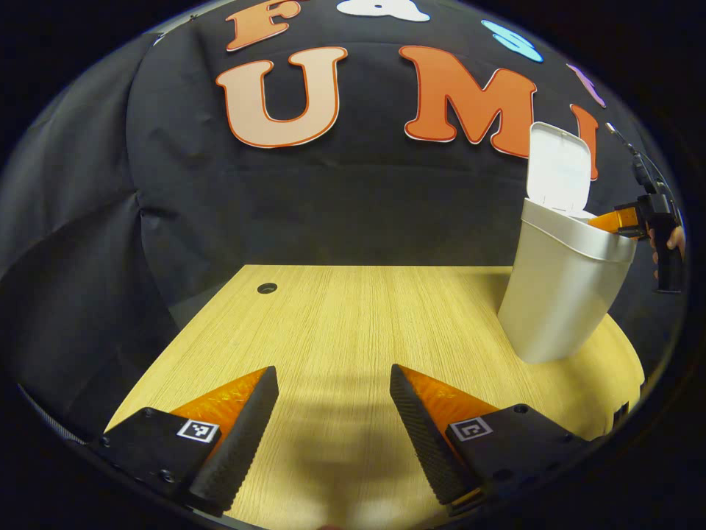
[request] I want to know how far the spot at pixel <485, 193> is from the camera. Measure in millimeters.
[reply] 471 millimeters
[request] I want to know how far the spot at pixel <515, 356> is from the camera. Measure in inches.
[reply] 13.0 inches
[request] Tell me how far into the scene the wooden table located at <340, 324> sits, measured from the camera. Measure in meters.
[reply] 0.419 meters
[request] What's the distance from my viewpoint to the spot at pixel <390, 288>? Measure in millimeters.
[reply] 526 millimeters
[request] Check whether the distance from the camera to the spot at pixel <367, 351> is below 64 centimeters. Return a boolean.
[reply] True
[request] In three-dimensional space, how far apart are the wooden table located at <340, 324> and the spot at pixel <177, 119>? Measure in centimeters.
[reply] 66.3 centimeters
